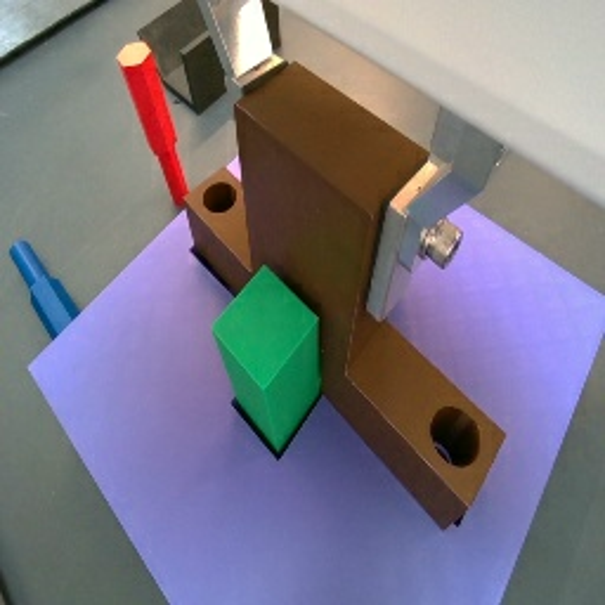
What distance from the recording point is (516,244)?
22.0 cm

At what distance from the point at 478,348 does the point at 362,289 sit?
3.82 inches

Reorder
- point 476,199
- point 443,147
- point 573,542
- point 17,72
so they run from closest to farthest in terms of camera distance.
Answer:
point 443,147 < point 573,542 < point 476,199 < point 17,72

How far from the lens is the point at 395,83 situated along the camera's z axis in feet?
1.227

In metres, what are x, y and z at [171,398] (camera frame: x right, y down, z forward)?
(-0.064, 0.036, 0.191)

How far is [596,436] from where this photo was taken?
224 mm

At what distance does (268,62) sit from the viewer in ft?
0.471

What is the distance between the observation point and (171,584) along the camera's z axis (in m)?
0.156

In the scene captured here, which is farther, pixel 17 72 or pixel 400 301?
pixel 17 72

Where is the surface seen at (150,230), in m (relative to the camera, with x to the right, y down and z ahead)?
(-0.122, -0.047, 0.311)

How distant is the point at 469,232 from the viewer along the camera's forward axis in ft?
0.739

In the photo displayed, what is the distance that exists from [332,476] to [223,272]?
0.357ft

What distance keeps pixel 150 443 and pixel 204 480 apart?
0.105 ft

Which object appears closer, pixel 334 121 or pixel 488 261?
pixel 334 121

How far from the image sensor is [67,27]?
0.454 m

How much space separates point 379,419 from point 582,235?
0.777 ft

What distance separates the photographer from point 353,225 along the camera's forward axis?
4.59 inches

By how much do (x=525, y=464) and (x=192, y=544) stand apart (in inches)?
6.05

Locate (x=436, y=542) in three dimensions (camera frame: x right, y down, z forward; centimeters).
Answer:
(6.0, 7.6, 15.8)

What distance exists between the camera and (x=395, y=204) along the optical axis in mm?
111

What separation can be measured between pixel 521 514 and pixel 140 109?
11.21 inches

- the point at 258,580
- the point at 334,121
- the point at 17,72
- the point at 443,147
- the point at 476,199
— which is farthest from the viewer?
the point at 17,72

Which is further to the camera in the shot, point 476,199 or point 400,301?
point 476,199
